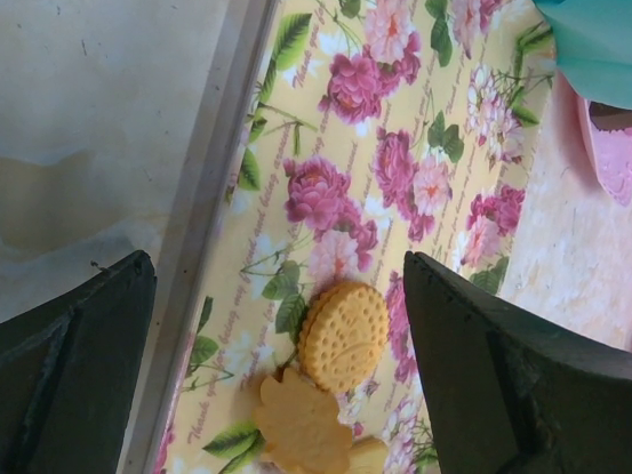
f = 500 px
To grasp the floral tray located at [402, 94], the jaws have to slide right.
